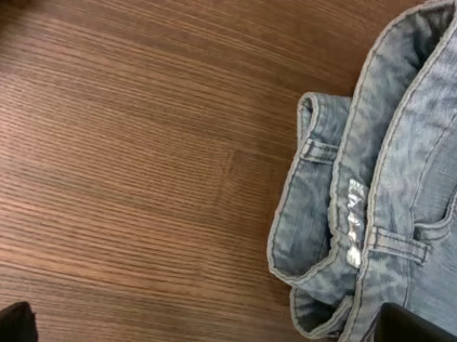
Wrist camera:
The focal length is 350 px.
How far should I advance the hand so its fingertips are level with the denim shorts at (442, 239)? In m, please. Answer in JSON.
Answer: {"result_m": 0.117}
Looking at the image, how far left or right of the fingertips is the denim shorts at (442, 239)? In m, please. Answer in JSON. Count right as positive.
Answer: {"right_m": 0.149}
